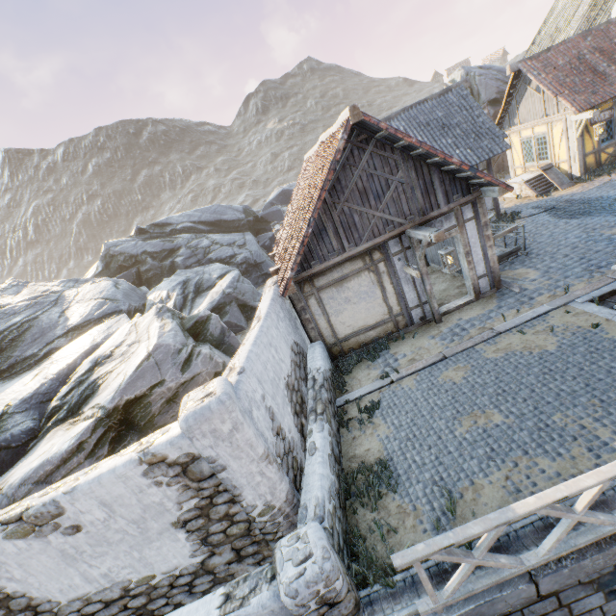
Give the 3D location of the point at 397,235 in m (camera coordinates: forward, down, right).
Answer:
(8.30, -1.96, 2.40)

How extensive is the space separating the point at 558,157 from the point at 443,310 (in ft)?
39.6

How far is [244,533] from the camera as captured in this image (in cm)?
459

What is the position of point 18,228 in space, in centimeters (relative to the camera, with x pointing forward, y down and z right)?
(7869, -2029, -7389)

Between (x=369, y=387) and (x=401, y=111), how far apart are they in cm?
1239

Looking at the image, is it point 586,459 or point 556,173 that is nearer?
point 586,459

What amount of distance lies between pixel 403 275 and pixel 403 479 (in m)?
5.28

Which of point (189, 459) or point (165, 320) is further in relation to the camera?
point (165, 320)

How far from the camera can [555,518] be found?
4.05m

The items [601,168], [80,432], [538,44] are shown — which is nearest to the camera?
[80,432]

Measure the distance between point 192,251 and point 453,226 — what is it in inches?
750

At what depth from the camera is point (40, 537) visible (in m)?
4.15

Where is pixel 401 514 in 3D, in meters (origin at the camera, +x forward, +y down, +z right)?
(4.93, 3.30, 1.50)

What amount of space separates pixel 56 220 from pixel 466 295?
329ft

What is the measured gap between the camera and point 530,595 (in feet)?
12.3

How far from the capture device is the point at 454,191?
7902 millimetres

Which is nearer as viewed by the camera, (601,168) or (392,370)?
(392,370)

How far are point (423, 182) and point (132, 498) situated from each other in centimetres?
853

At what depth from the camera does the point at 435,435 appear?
591cm

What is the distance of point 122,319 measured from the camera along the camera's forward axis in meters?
13.5

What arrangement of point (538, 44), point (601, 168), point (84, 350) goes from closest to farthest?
point (84, 350)
point (601, 168)
point (538, 44)

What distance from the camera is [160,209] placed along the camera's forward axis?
7888cm

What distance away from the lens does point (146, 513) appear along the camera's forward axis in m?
4.24
